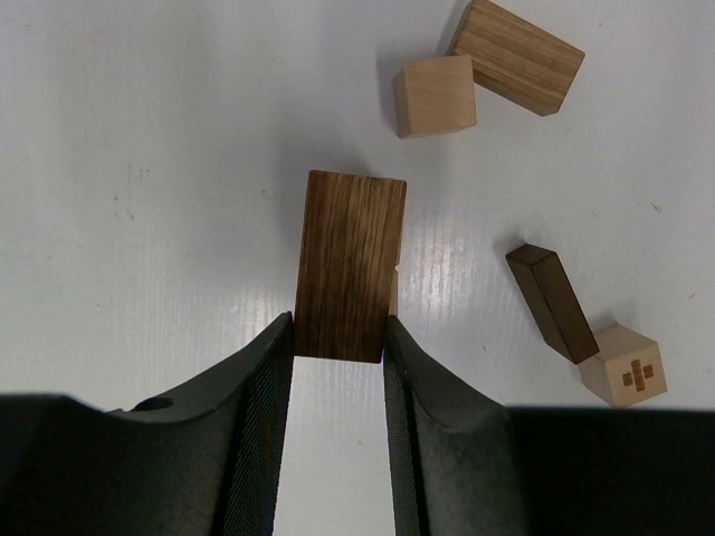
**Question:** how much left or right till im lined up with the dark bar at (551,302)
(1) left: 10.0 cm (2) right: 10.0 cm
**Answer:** 2

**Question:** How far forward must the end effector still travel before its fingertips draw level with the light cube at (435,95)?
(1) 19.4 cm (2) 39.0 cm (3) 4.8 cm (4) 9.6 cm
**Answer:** 4

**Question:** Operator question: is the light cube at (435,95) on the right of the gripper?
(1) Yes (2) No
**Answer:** 1

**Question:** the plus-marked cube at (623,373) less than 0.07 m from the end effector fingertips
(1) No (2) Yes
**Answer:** 1

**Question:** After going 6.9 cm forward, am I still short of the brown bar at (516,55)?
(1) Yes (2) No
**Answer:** 1

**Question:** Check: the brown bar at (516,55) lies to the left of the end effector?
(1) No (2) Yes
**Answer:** 1

